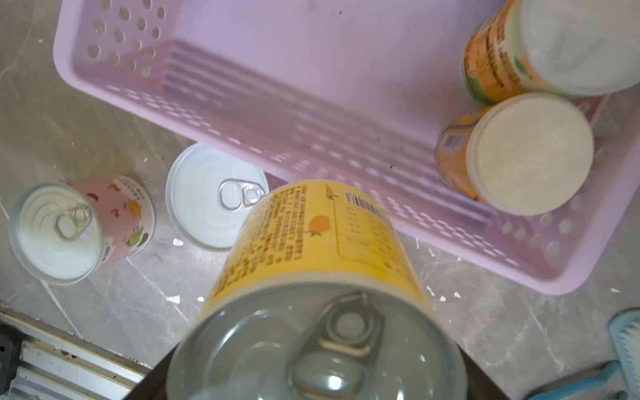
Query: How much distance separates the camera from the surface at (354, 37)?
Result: 22.7 cm, roughly.
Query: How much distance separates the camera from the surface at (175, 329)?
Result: 28.3 cm, roughly.
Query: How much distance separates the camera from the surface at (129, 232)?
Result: 23.4 cm, roughly.
